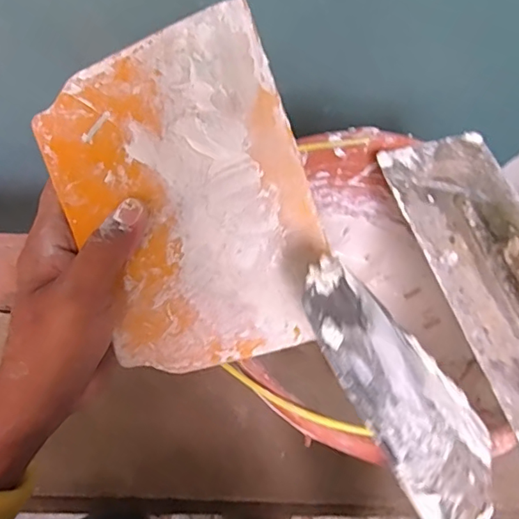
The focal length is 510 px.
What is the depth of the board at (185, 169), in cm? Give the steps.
Endpoints: (145, 37), (257, 356)
Actual span ≈ 20.0 cm
Apparent span = √((257 − 145)² + (356 − 37)²) = 338 px
Depth = focal length × actual span / apparent span = 510 × 20.0 / 338 = 30.2 cm
